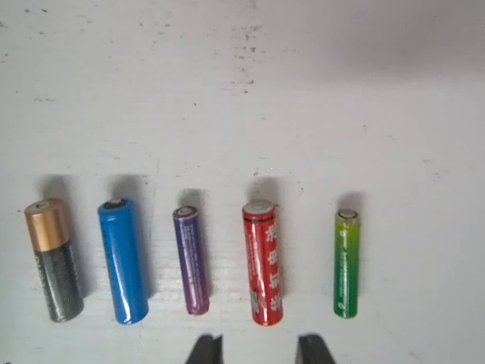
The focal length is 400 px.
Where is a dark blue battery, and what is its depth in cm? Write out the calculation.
Position in the image: (118, 211)
Edge pixels: (114, 198), (134, 322)
Size in the image = sqrt((134 - 114)**2 + (322 - 198)**2) = 126 px
True size ~ 5.1 cm
Depth = focal length * true size / size in the image = 400 * 5.1 / 126 = 16.2 cm
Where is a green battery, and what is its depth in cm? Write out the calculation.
Position in the image: (348, 224)
Edge pixels: (345, 318), (348, 209)
Size in the image = sqrt((348 - 345)**2 + (318 - 209)**2) = 109 px
True size ~ 4.5 cm
Depth = focal length * true size / size in the image = 400 * 4.5 / 109 = 16.5 cm
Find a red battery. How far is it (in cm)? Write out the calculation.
Position in the image: (258, 214)
Edge pixels: (258, 200), (267, 325)
Size in the image = sqrt((267 - 258)**2 + (325 - 200)**2) = 125 px
True size ~ 4.9 cm
Depth = focal length * true size / size in the image = 400 * 4.9 / 125 = 15.7 cm
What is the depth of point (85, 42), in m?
0.150
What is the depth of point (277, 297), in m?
0.163
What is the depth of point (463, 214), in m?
0.162
